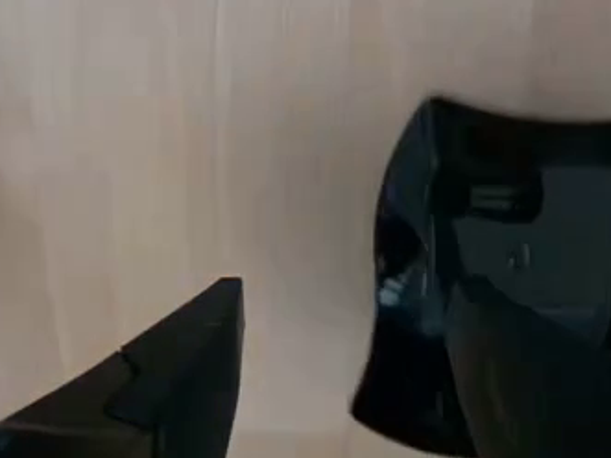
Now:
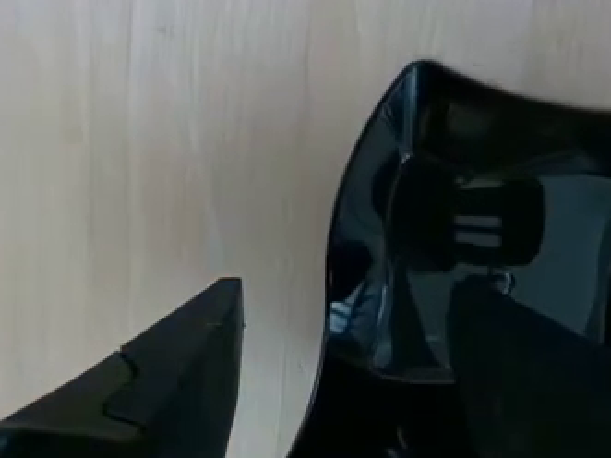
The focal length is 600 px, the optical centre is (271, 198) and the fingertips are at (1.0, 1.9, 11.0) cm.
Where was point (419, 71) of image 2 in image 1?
[435, 105]
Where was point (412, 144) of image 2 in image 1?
[437, 157]
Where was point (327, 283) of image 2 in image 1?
[377, 265]
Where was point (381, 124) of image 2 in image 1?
[411, 143]
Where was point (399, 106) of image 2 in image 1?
[424, 130]
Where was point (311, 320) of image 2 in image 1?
[364, 295]
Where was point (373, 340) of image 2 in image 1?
[420, 310]
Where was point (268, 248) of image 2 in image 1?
[329, 235]
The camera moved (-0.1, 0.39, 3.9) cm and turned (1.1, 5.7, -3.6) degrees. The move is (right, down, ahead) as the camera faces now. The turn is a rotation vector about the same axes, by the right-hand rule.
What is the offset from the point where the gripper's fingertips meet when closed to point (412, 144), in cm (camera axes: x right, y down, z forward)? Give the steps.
Match in image 1: (437, 157)
Lens distortion: small
Without the rotation = (437, 157) rotated by (-1.1, -5.7, 3.6) degrees = (376, 178)
Disparity in x = 376 − 412 = -36 px
Pixels from centre = 376 − 271 = 105 px
Depth = (focal length × move right − pixels from centre × move ahead) ÷ disparity = (600 × (-0.1) − 105 × 3.9) ÷ (-36) = (-60 − 409.5) ÷ (-36) = -469.5 ÷ (-36) = 13.0 cm
Right of the camera = (x − centre x) × depth ÷ focal length = (412 − 271) × 13.0 ÷ 600 = 3.1 cm
Down from the camera = (y − centre y) × depth ÷ focal length = (144 − 198) × 13.0 ÷ 600 = -1.2 cm
Offset = (right, down, depth) − fingertips = (3.1, -1.2, 13.0) − (1.0, 1.9, 11.0) = (2.1, -3.1, 2.0) cm
Would closing now pinch that exact spot? no
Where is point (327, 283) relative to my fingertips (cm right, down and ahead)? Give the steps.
Match in image 1: (377, 265)
Lens distortion: small
Without the rotation = (377, 265) rotated by (-1.1, -5.7, 3.6) degrees = (312, 280)
Disparity in x = 312 − 327 = -15 px
Pixels from centre = 312 − 271 = 41 px
Depth = (focal length × move right − pixels from centre × move ahead) ÷ disparity = (600 × (-0.1) − 41 × 3.9) ÷ (-15) = (-60 − 159.9) ÷ (-15) = -219.9 ÷ (-15) = 14.7 cm
Right of the camera = (x − centre x) × depth ÷ focal length = (327 − 271) × 14.7 ÷ 600 = 1.4 cm
Down from the camera = (y − centre y) × depth ÷ focal length = (283 − 198) × 14.7 ÷ 600 = 2.1 cm
Offset = (right, down, depth) − fingertips = (1.4, 2.1, 14.7) − (1.0, 1.9, 11.0) = (0.4, 0.2, 3.7) cm
Would closing now pinch that exact spot? no
